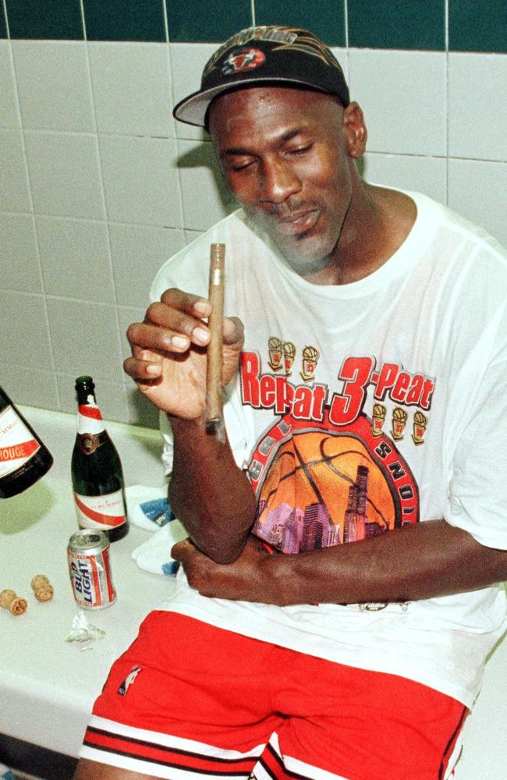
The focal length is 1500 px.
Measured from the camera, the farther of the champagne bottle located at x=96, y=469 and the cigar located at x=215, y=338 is the champagne bottle.
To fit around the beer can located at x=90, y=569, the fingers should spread 0.06 m.
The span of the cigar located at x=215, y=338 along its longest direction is 0.22 m.
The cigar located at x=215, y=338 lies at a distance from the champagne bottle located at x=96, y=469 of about 0.72 m.
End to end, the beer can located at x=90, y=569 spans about 0.12 m.
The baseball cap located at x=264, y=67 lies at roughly 1.79 m from the camera.
